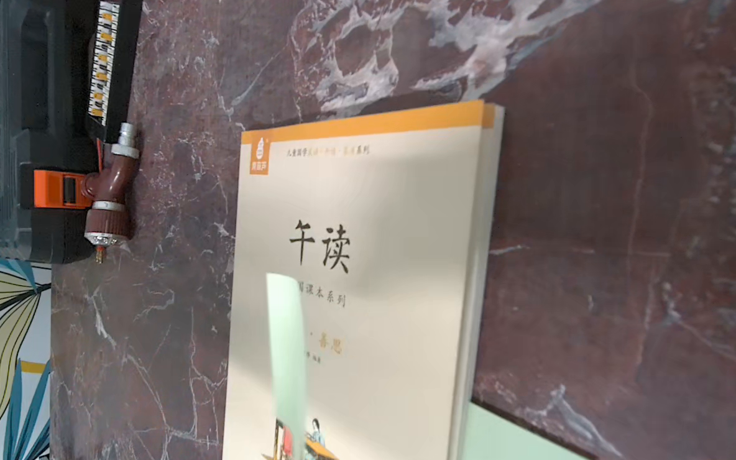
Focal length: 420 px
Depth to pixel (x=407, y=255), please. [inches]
7.0
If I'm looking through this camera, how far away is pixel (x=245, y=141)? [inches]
10.0
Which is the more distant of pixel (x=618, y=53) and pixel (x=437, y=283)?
pixel (x=437, y=283)
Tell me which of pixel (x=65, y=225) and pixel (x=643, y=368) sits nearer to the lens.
pixel (x=643, y=368)
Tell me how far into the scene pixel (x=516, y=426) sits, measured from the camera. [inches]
6.3
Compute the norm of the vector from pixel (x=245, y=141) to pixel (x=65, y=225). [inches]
11.2
